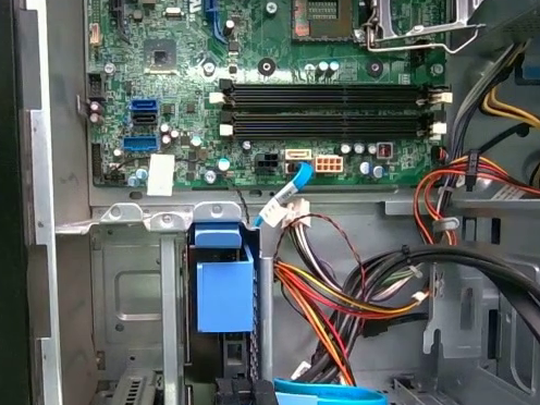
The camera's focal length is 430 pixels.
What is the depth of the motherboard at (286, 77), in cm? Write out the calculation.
Real size ≈ 24.3 cm
Edges: (87, 77), (444, 77)
Size in pixels = 444 - 87 = 357 px
Distance = focal length * real size / size in pixels = 430 * 24.3 / 357 = 29.3 cm
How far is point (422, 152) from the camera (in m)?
0.300
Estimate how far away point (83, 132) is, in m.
0.282
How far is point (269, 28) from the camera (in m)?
0.289
